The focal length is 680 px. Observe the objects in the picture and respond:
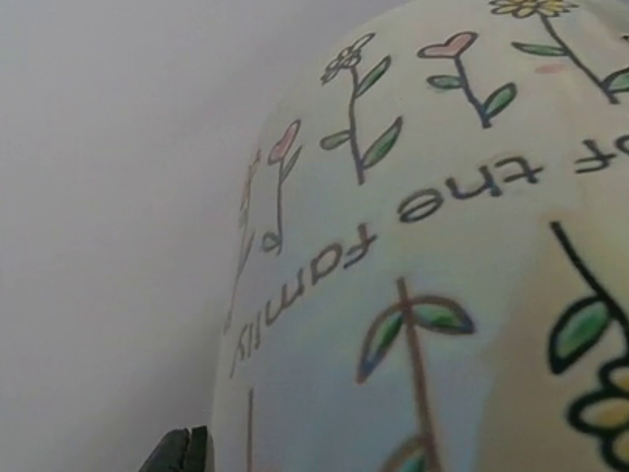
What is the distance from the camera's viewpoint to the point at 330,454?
0.06 metres

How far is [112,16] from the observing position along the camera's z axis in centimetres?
41.9

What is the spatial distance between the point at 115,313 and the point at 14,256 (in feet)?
0.29

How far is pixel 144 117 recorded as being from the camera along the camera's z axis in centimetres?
45.1

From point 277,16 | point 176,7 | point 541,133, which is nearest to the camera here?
point 541,133

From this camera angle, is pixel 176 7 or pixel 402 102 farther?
pixel 176 7

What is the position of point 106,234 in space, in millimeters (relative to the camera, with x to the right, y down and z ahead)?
(-147, -1, 461)

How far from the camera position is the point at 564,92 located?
3.26 inches

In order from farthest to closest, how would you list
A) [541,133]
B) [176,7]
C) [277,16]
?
[277,16] → [176,7] → [541,133]

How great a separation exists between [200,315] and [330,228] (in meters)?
0.46

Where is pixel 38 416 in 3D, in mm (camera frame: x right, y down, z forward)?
(-202, 132, 474)

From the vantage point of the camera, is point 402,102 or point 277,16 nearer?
point 402,102

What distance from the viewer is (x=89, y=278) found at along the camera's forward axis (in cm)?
46.4

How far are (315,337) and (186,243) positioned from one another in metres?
0.43

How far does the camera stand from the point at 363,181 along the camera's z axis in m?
0.09

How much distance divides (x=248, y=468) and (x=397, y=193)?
3.5 cm

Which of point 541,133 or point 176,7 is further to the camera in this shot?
point 176,7

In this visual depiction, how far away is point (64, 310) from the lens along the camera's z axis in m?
0.46

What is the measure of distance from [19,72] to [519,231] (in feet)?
1.31

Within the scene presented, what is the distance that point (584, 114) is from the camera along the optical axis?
7.8cm

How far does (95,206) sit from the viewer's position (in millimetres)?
451

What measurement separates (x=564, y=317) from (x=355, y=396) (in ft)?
0.07

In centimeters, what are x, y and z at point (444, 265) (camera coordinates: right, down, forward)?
(1.3, 0.3, 6.9)
